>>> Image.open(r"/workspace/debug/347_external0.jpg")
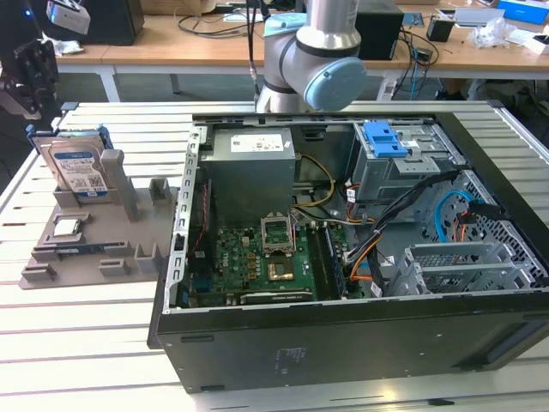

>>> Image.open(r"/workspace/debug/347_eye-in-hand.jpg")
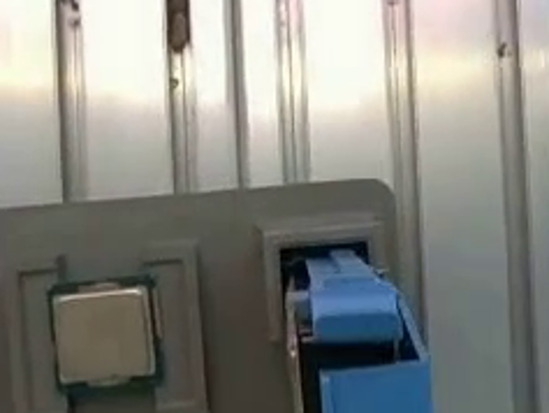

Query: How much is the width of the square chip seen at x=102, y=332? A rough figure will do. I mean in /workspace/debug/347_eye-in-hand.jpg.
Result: approx. 0.03m
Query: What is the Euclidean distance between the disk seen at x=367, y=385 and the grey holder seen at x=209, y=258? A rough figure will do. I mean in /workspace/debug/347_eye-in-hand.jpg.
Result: approx. 0.16m
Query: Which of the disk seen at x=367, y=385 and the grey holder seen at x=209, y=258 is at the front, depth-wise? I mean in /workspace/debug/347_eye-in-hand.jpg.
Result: the disk
